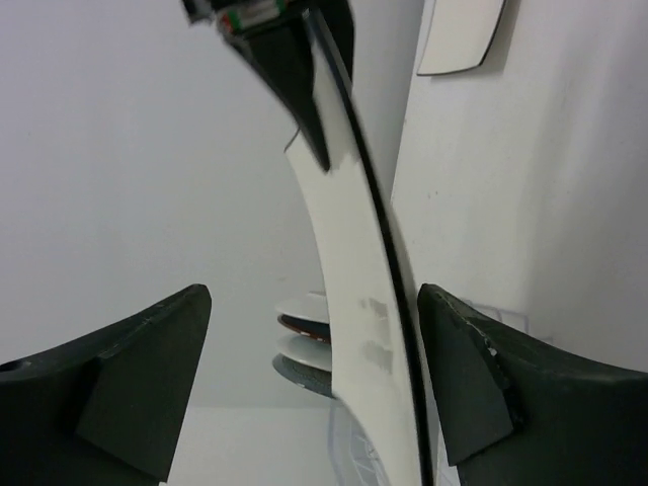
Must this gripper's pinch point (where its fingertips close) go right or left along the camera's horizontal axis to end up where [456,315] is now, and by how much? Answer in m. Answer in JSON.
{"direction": "right", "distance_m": 0.041}

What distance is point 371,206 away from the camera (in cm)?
17.4

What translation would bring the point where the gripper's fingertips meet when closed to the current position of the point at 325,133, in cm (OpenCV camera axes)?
(0.5, -7.4, 4.8)

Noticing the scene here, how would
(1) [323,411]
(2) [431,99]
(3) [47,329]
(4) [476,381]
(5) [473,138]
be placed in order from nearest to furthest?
1. (4) [476,381]
2. (5) [473,138]
3. (2) [431,99]
4. (3) [47,329]
5. (1) [323,411]

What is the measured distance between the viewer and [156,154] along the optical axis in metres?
0.76

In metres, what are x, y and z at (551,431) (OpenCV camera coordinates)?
(0.035, 0.029, 0.062)

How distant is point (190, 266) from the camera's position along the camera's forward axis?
85.4cm

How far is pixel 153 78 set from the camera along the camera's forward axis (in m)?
0.72

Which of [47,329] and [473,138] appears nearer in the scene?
[473,138]

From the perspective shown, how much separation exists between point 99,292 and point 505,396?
36.86 inches

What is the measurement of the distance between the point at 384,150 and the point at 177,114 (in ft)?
1.35

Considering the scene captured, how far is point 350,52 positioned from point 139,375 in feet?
0.54

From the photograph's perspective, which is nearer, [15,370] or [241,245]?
[15,370]

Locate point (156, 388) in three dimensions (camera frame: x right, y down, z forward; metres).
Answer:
(-0.045, 0.037, 0.104)

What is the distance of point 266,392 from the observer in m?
1.01

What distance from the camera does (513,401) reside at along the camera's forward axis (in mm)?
74

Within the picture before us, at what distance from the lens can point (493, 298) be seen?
415 mm

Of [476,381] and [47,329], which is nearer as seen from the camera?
[476,381]

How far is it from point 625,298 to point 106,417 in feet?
1.01

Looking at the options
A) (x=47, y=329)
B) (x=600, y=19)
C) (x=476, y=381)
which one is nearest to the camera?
(x=476, y=381)

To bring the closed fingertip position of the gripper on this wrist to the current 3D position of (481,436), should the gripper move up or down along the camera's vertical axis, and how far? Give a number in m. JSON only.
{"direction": "down", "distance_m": 0.026}

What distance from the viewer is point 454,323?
106mm

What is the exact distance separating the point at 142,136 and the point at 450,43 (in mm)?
567

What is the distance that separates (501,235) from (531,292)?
74mm

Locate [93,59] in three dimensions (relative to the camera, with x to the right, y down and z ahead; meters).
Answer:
(-0.414, -0.335, 0.693)

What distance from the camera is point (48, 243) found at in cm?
79.7

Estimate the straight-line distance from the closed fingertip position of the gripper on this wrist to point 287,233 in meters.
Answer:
0.71
